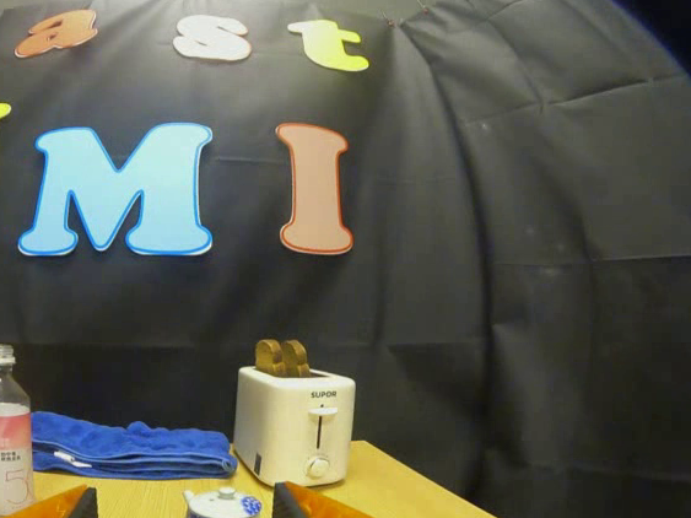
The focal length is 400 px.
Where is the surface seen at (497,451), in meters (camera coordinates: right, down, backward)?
(0.300, 0.336, -0.577)

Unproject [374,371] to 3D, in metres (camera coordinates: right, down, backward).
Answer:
(0.067, 0.240, -0.744)

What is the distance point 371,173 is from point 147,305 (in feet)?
1.87

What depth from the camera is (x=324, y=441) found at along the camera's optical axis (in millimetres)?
436

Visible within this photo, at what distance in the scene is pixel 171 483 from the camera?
0.37 m

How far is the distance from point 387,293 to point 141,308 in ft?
1.55

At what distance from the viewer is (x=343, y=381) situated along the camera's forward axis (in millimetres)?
476

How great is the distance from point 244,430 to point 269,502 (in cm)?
16.0

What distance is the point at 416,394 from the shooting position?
2.350ft

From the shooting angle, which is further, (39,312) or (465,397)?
(465,397)

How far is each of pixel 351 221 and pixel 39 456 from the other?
2.368ft

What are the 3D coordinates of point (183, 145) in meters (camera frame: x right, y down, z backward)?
(-0.286, -0.257, -0.681)

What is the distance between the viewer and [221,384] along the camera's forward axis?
607 mm

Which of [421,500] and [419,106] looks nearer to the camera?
[421,500]

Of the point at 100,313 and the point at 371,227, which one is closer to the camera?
the point at 100,313

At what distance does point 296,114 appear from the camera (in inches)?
32.86

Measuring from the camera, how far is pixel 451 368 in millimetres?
707

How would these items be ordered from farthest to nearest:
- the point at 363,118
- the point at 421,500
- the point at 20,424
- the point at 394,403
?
the point at 363,118 > the point at 394,403 > the point at 421,500 > the point at 20,424

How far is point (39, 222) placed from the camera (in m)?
0.52

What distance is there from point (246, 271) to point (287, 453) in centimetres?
36.8

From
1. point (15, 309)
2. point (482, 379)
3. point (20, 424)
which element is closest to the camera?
point (20, 424)

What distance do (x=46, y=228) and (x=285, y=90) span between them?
2.093 ft

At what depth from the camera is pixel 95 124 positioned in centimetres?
62.1
